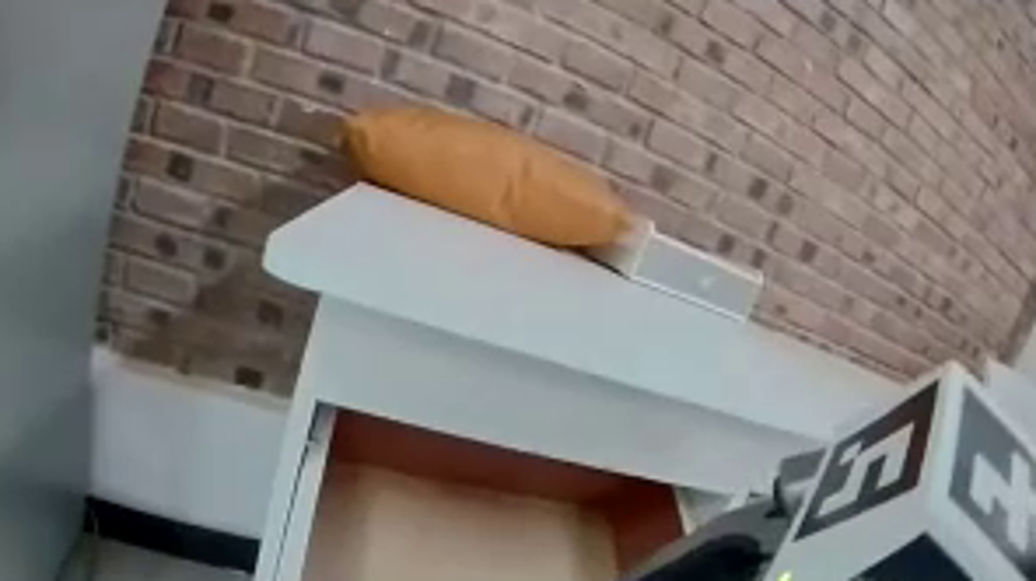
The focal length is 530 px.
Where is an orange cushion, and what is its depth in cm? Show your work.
Location: (474, 169)
Opposite edges: (347, 122), (627, 223)
Apparent span = sqrt((627 - 347)**2 + (223 - 122)**2) = 298 px
Physical span ~ 36.8 cm
Distance = focal length * physical span / apparent span = 530 * 36.8 / 298 = 65.4 cm
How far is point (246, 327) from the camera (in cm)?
78.9
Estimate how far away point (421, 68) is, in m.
0.718
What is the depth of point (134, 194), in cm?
67.6
